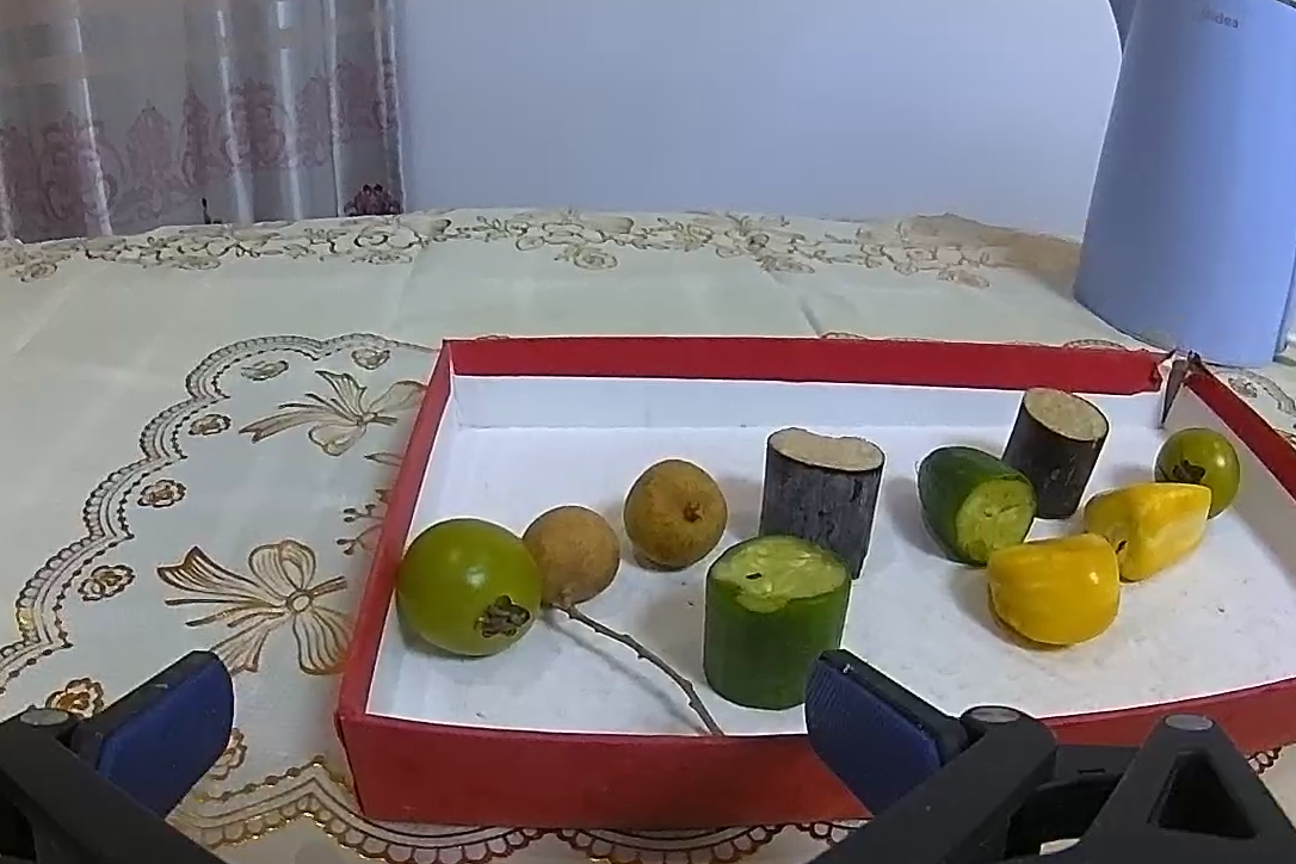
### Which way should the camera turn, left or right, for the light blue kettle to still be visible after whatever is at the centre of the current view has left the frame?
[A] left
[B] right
B

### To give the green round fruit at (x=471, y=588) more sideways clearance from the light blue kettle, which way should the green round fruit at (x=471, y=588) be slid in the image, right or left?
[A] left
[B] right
A

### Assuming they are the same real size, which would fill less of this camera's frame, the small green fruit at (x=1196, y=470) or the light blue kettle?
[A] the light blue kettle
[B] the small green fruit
A

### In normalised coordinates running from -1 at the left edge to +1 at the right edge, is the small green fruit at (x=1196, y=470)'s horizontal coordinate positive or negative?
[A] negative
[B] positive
B

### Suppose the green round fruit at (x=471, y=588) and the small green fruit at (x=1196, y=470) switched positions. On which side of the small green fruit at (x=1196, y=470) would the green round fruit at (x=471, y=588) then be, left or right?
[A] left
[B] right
B

